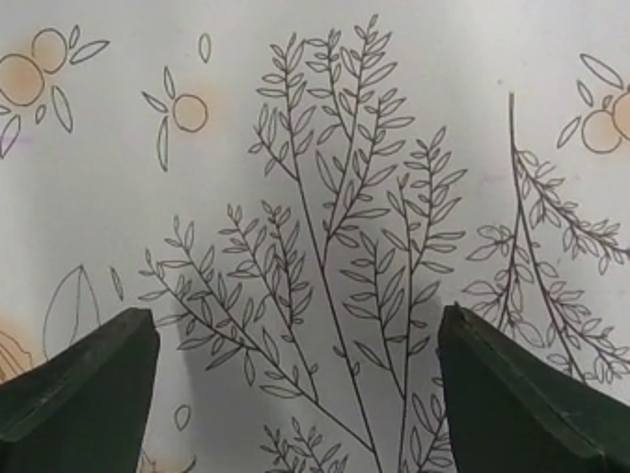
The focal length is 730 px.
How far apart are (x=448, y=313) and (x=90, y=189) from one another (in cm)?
8.5

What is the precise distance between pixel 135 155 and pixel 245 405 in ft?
0.203

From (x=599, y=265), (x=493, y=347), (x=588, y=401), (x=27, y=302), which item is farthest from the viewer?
(x=27, y=302)

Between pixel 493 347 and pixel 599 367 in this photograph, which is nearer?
pixel 493 347

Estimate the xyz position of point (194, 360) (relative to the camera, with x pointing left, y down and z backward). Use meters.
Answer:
(0.027, 0.028, -0.167)

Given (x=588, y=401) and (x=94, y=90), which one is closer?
(x=588, y=401)

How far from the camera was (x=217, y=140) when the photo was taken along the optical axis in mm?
162

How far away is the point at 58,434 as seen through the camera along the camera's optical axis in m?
0.092

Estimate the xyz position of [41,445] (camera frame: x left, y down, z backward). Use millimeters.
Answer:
(33, 25, -87)

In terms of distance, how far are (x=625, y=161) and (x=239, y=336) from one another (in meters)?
0.090

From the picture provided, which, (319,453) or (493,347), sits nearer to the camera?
(493,347)

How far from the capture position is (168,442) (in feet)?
0.558

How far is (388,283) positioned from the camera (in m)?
0.159

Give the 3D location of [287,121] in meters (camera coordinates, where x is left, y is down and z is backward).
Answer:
(0.006, -0.025, -0.159)

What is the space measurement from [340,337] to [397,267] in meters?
0.020

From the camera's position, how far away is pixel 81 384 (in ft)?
0.331

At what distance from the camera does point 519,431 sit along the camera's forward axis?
0.097m

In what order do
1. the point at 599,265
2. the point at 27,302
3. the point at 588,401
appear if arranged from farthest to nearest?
the point at 27,302 > the point at 599,265 > the point at 588,401

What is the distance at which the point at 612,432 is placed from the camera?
84 millimetres

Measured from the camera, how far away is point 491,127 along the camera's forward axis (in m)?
0.153

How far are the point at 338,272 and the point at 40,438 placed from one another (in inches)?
3.35

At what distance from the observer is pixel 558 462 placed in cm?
8.2

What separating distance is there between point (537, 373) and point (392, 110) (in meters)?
0.069
